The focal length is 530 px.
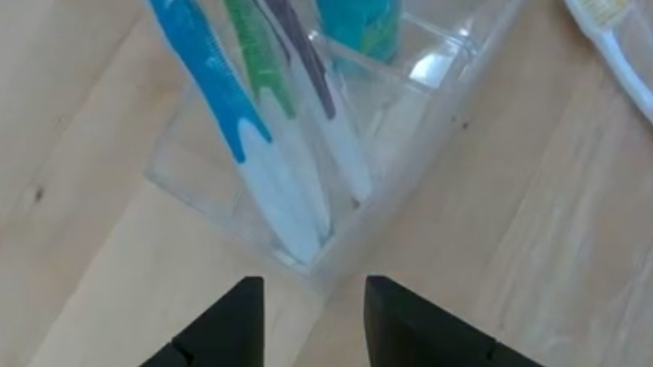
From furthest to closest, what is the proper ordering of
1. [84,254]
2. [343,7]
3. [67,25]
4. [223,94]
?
[67,25] → [84,254] → [343,7] → [223,94]

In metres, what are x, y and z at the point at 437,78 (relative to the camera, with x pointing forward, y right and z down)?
(0.219, 0.043, -0.042)

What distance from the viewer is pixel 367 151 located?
0.211 m

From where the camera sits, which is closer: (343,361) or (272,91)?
(272,91)

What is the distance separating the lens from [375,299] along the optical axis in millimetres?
97

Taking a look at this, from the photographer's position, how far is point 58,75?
0.746 ft

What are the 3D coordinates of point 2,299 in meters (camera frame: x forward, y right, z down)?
(0.198, -0.133, 0.048)

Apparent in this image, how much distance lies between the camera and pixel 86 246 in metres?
0.203

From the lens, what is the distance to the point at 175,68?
22.6 cm

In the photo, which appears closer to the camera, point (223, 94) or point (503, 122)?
point (223, 94)

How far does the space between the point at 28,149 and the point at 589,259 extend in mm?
229

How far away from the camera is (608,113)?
0.695 ft

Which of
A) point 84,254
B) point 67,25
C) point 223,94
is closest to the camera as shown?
point 223,94

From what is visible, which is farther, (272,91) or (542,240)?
(542,240)

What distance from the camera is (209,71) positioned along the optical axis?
13.6 centimetres

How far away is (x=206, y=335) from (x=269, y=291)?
12.2 cm

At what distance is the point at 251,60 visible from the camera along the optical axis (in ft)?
0.454

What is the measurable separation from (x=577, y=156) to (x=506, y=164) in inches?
1.01

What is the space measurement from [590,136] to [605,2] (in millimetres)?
57

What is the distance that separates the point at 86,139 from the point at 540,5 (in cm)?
19.8

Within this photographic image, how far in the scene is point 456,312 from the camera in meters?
0.191

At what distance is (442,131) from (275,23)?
10.0cm

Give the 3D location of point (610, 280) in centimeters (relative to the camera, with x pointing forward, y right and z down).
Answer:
(19.3, 9.8, 3.4)
